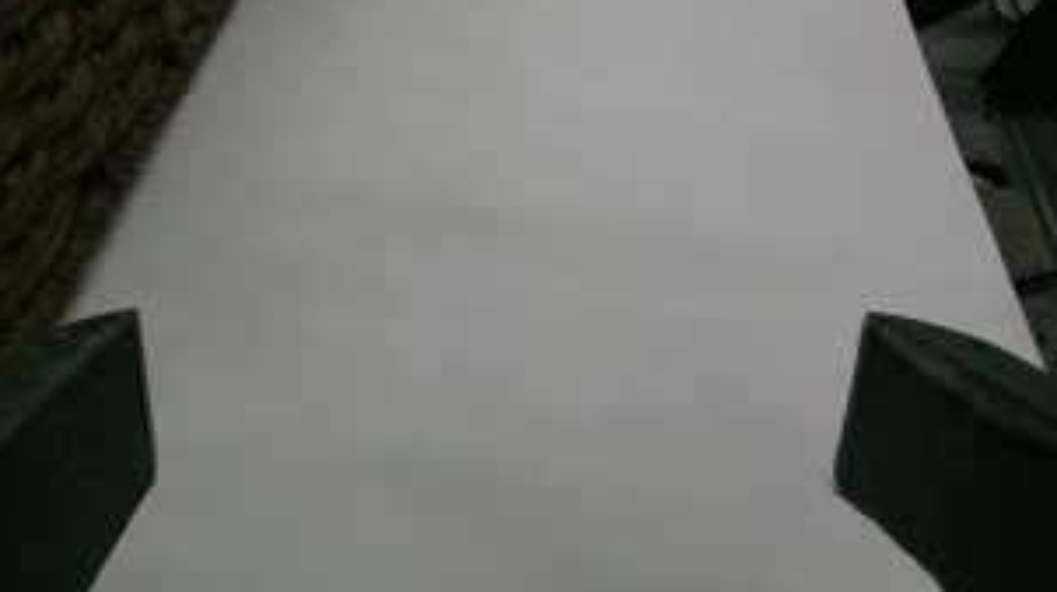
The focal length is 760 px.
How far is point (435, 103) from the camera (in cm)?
20.2
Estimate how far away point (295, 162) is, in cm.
18.7
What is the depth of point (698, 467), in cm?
14.2
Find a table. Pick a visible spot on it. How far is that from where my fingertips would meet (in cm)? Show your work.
Where the fingertips would meet: at (485, 334), depth ≈ 11.2 cm
Table: at (526, 222), depth ≈ 17.7 cm
Forward = object depth - fingertip depth = 17.7 - 11.2 = 6.5 cm
Right of the fingertips ≈ 1.5 cm
Down from the fingertips ≈ -2.2 cm
Total distance = √(forward² + right² + down²) = √(6.5² + 1.5² + (-2.2)²) = 7.0 cm
